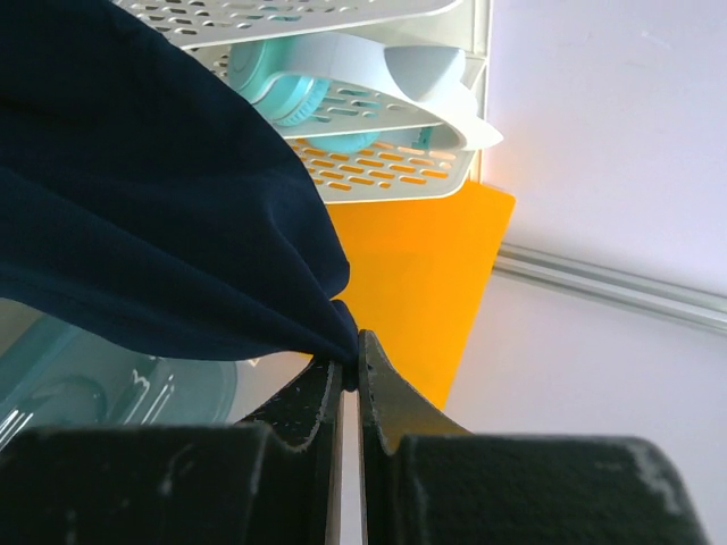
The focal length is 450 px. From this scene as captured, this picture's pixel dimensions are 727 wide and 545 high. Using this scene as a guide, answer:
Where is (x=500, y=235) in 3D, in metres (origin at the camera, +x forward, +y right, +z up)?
(0.457, 0.141, 0.042)

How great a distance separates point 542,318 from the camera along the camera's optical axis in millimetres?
525

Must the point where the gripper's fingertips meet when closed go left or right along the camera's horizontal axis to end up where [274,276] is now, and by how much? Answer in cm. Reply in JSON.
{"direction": "left", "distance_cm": 2.5}

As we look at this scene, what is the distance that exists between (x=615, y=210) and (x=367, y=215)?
0.251 meters

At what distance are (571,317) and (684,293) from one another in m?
0.117

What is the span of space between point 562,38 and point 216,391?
48.4 cm

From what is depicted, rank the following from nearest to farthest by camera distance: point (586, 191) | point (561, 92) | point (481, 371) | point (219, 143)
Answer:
point (219, 143)
point (561, 92)
point (586, 191)
point (481, 371)

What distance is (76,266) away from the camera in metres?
0.129

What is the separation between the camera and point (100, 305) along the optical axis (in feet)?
0.430

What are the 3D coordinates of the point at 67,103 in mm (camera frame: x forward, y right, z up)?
(172, -116, 67)

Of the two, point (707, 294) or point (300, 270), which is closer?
point (300, 270)

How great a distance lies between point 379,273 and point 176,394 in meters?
0.277

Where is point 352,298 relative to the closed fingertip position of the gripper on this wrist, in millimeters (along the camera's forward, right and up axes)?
(296, -7, -2)

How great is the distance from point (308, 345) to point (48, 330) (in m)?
0.328

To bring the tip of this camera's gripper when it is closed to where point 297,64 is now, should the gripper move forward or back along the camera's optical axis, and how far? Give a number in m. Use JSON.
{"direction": "forward", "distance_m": 0.137}

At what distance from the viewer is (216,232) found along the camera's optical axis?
150 mm

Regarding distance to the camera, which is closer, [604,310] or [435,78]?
[435,78]

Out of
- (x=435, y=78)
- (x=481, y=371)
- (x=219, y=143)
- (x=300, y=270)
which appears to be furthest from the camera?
(x=481, y=371)

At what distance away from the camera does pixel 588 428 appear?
461 mm

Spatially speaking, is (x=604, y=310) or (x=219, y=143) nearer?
(x=219, y=143)

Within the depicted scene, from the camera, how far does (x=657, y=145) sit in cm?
36.8

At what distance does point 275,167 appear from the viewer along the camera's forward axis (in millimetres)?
180

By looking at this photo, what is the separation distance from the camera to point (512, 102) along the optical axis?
394 millimetres

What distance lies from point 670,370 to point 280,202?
0.491 meters

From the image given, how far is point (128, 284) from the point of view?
0.130 metres

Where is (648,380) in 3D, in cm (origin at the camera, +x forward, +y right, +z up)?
(47.3, 30.6, -11.2)

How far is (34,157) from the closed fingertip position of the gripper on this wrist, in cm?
13.3
